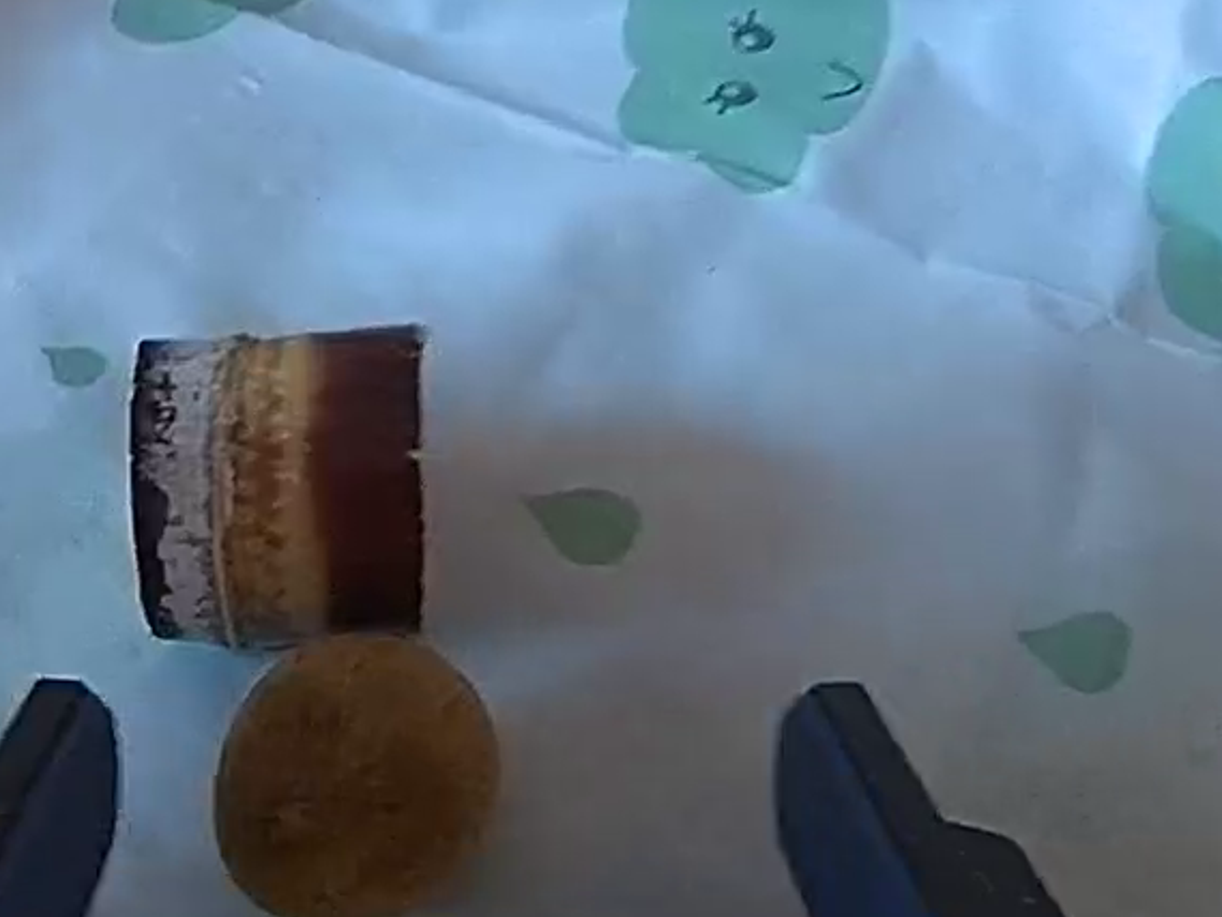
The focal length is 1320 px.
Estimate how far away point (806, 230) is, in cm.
18.8
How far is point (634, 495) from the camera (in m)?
0.160
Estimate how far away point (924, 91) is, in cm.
20.2
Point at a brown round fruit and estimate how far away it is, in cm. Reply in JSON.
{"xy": [357, 761], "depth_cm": 11.4}
